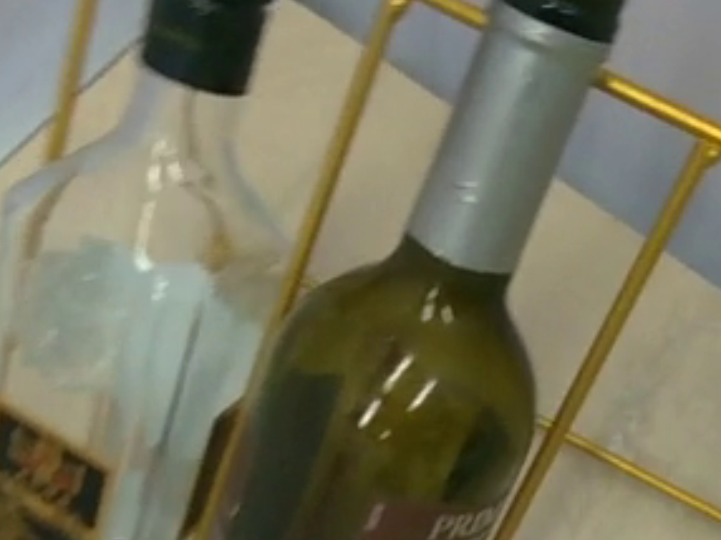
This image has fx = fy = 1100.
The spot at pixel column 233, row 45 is 0.206 m above the work surface.
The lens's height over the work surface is 0.420 m.
